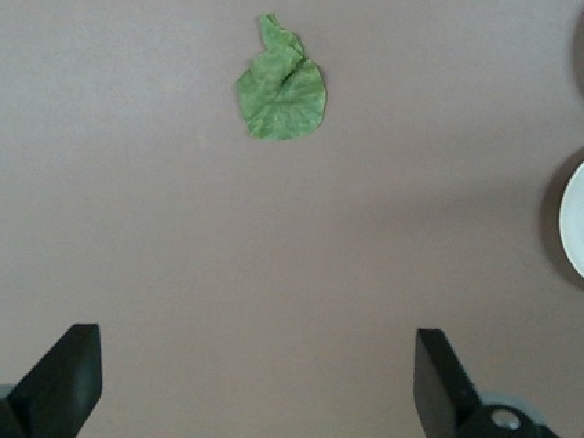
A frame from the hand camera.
how wide would u say the leaf seen at 280,91 is
(Unit: mm) Answer: Probably around 95 millimetres.
How much length does the leaf seen at 280,91 have, in mm? Answer: Approximately 142 millimetres.
